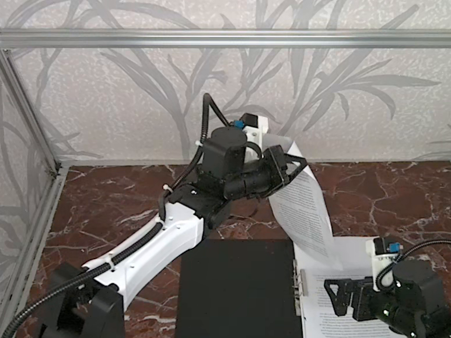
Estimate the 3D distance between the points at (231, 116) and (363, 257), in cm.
50.2
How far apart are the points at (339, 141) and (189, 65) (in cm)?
48.2
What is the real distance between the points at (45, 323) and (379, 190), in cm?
93.2
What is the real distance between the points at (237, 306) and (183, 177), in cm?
39.4
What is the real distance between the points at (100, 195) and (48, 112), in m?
0.252
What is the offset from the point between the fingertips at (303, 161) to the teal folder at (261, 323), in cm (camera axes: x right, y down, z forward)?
-7.2, 33.9, 12.1
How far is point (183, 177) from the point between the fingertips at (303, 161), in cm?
24.5
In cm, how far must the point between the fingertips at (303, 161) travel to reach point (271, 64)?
35.3
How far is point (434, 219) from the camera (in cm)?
112.2
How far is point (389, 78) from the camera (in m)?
1.076
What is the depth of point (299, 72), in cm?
106.2
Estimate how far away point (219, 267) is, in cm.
101.6
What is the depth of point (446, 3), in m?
0.931
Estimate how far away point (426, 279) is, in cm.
61.5
